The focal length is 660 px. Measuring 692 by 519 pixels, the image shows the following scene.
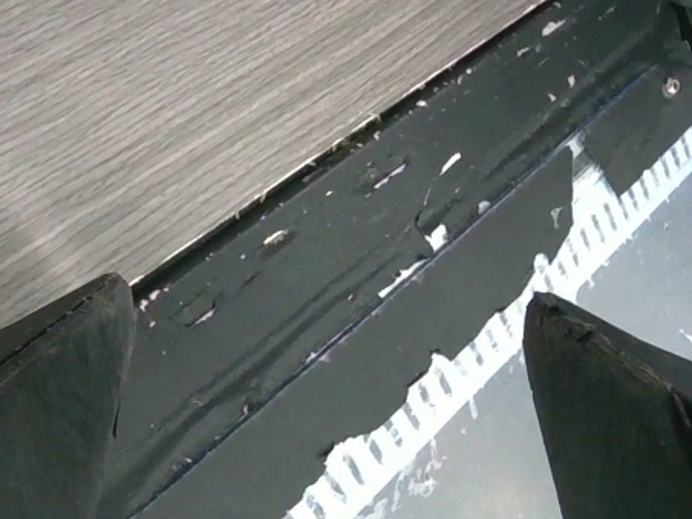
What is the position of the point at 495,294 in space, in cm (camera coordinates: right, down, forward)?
(7.0, 1.6, 31.0)

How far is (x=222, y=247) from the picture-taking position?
0.805 ft

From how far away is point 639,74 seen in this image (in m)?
0.36

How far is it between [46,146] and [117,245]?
4.0 centimetres

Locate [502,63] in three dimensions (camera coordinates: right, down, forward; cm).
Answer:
(7.4, -9.2, 30.7)

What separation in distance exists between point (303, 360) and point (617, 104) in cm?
21.6

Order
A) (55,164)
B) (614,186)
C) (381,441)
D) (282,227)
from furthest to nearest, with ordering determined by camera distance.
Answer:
(614,186)
(381,441)
(282,227)
(55,164)

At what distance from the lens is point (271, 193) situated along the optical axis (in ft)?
0.84

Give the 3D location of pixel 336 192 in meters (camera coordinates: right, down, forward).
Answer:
(-0.004, -0.027, 0.268)

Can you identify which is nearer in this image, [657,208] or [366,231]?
[366,231]

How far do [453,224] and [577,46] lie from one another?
0.12 meters

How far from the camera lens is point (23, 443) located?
0.10 m

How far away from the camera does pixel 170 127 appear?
0.23 m

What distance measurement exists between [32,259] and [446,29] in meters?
0.19

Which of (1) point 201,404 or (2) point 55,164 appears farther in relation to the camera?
(1) point 201,404

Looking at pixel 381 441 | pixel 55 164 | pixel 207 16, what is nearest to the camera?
pixel 55 164

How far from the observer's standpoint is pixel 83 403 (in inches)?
4.89

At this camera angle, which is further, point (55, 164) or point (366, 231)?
point (366, 231)

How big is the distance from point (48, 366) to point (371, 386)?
0.18 meters

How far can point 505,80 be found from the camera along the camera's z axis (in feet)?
1.01

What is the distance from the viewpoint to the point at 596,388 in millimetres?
113

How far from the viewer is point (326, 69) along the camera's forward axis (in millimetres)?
262

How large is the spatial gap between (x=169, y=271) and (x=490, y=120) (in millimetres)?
162
